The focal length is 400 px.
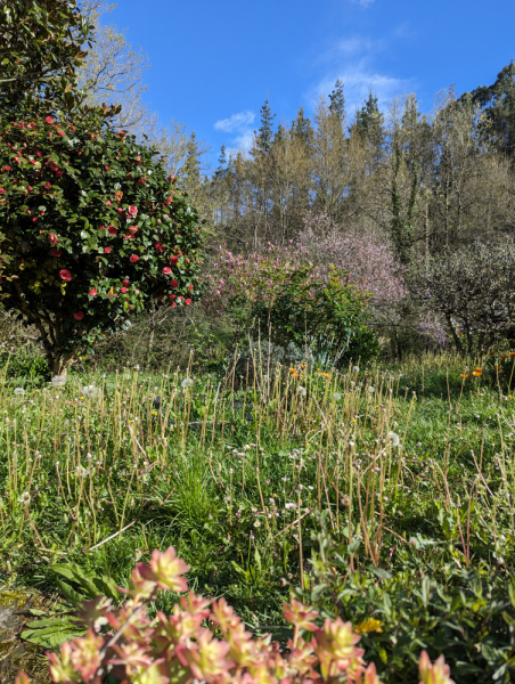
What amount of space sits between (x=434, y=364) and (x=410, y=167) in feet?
54.7

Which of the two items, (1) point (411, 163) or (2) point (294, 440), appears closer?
(2) point (294, 440)

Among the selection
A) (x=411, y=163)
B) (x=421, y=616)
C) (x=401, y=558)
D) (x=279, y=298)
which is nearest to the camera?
(x=421, y=616)

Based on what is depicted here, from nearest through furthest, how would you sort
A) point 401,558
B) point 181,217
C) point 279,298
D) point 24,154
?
point 401,558
point 24,154
point 181,217
point 279,298

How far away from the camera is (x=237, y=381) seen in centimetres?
506

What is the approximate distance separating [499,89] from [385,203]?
22830 millimetres

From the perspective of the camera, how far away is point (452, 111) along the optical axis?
16375mm

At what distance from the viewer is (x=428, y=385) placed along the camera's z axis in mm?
4902

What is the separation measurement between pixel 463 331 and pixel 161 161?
18.6ft

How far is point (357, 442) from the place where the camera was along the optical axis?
105 inches

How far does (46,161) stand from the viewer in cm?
369

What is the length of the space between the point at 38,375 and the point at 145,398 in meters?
3.05

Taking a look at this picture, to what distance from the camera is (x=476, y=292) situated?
6035 millimetres

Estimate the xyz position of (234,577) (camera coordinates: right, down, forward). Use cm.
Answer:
(-10, 97, 167)

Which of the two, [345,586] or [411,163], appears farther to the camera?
[411,163]

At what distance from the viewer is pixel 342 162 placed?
20.0 metres

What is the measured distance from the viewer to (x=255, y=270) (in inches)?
328

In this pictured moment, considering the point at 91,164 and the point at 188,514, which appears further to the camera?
the point at 91,164

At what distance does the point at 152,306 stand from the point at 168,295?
738 mm

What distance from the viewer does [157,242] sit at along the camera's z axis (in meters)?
4.28

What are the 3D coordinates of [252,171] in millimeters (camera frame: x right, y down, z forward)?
(-290, -9622, 22734)

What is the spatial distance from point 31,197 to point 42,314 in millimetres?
1628

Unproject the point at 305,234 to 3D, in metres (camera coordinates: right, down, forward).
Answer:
(1.89, -4.20, 15.69)
